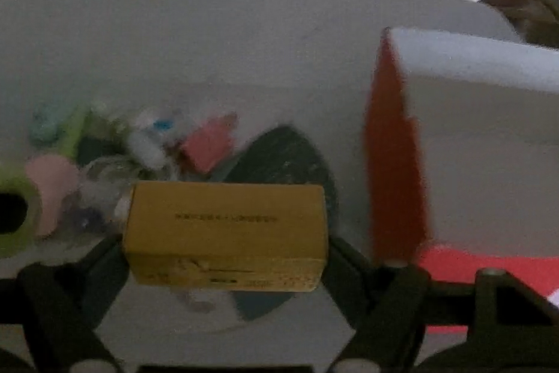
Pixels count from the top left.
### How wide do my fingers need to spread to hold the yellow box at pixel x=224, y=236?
3 cm

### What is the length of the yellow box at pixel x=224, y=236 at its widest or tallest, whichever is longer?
6 cm

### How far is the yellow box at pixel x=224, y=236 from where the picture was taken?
14 cm

